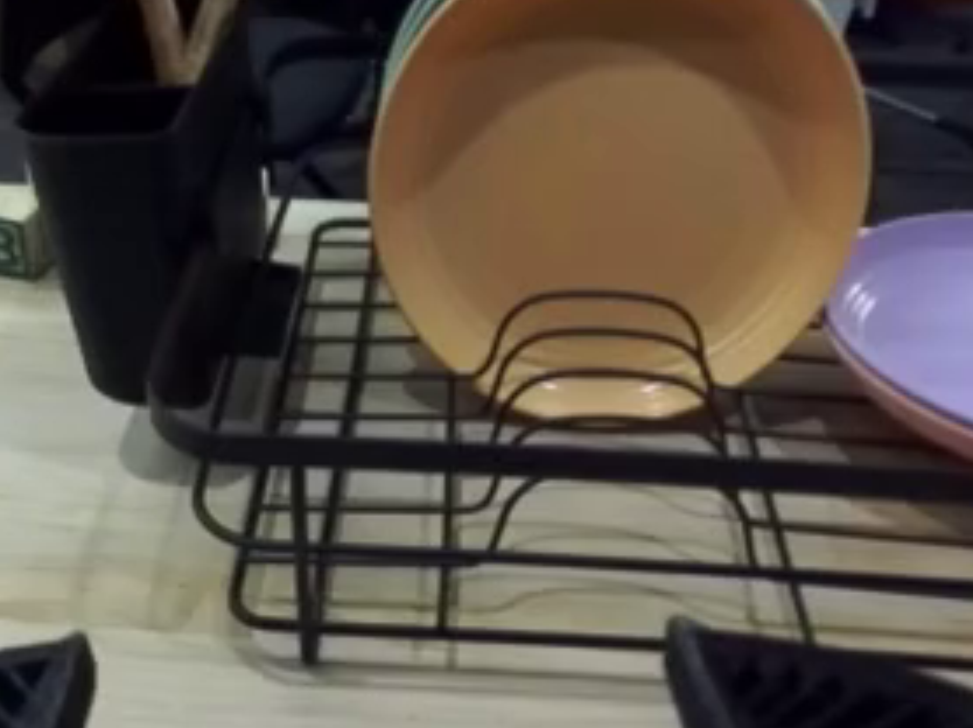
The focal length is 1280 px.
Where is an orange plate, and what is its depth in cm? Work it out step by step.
Pixel: (621, 117)
Edge pixels: (372, 169), (869, 169)
Size in the image = 869 − 372 = 497 px
Physical size ≈ 17.5 cm
Distance = focal length × physical size / size in the image = 1280 × 17.5 / 497 = 45.1 cm
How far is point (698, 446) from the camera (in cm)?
48.8
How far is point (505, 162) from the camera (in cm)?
47.1
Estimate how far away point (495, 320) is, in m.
0.49
